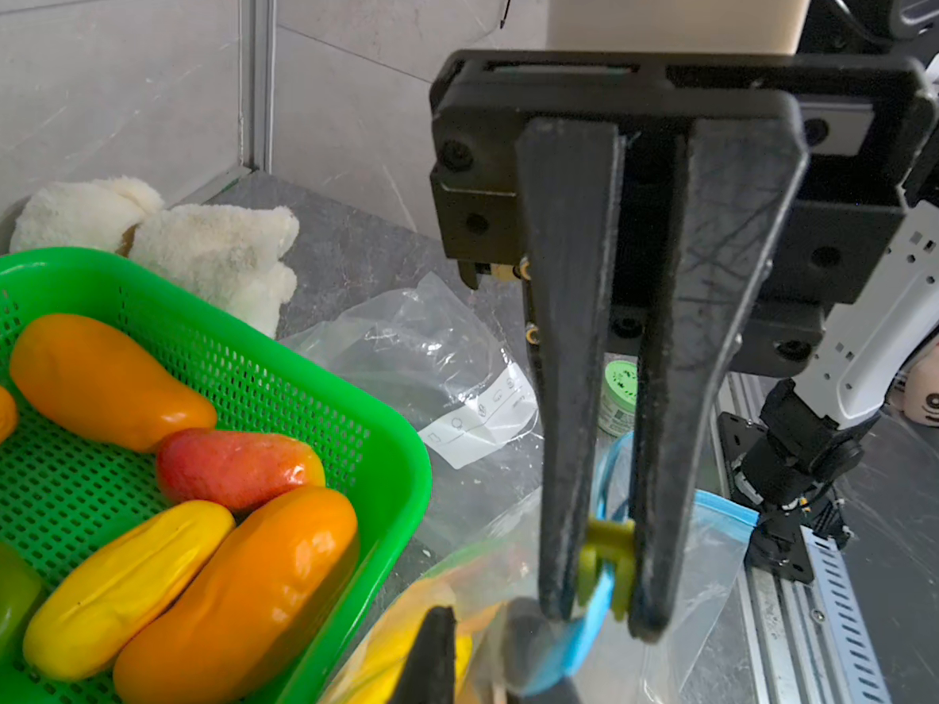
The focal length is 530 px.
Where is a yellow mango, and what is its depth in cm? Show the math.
Location: (135, 574)
Edges: (94, 553), (157, 615)
Apparent span = sqrt((157 - 94)^2 + (615 - 553)^2) = 88 px
Real span: about 5.2 cm
Distance = focal length * real span / apparent span = 530 * 5.2 / 88 = 31.3 cm
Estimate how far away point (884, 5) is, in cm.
16.2
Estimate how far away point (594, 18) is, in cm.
11.1
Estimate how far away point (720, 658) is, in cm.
43.9
